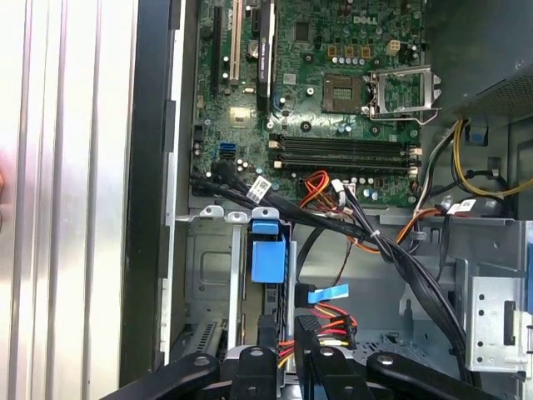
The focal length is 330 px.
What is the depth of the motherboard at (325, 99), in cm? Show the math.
True span ≈ 24.0 cm
Edge pixels: (195, 92), (417, 104)
Apparent span = sqrt((417 - 195)^2 + (104 - 92)^2) = 222 px
Depth = focal length * true span / apparent span = 330 * 24.0 / 222 = 35.7 cm
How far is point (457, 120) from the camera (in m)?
0.35
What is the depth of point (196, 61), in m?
0.36
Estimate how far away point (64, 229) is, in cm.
36.6
